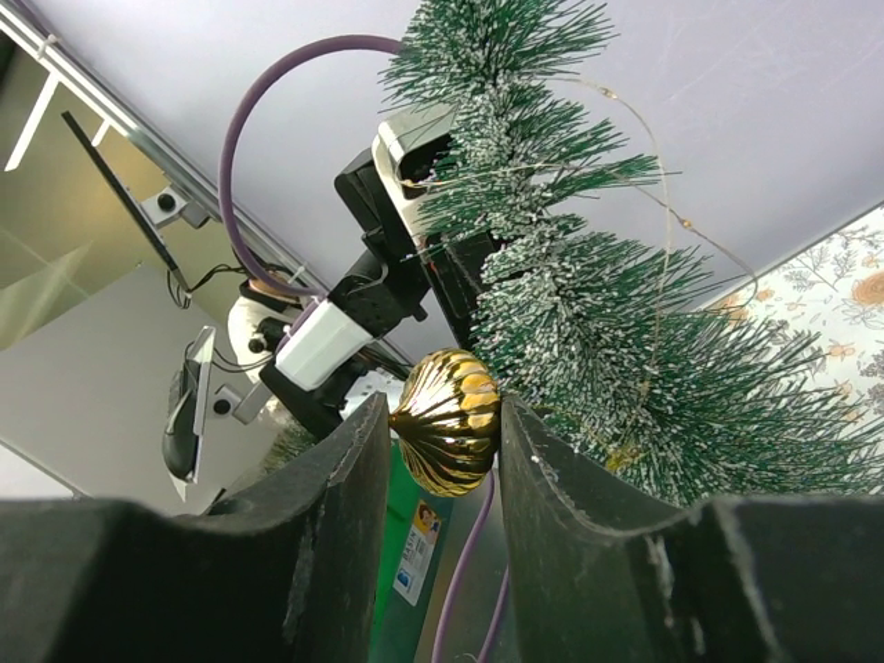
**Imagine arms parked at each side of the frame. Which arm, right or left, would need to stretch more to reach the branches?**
left

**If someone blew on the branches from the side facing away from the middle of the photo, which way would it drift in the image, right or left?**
left

